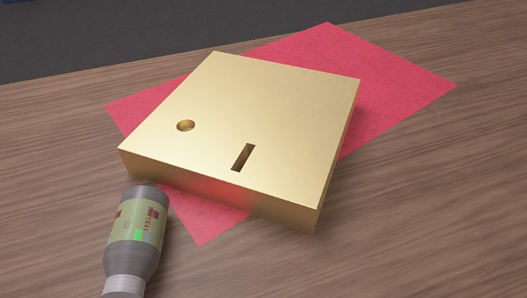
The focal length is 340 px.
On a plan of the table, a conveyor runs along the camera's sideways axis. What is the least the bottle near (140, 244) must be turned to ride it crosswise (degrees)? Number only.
2
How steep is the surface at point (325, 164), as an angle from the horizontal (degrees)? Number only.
0
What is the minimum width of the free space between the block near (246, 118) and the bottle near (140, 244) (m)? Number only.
0.026
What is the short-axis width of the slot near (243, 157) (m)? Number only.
0.010
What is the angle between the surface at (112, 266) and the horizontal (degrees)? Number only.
37
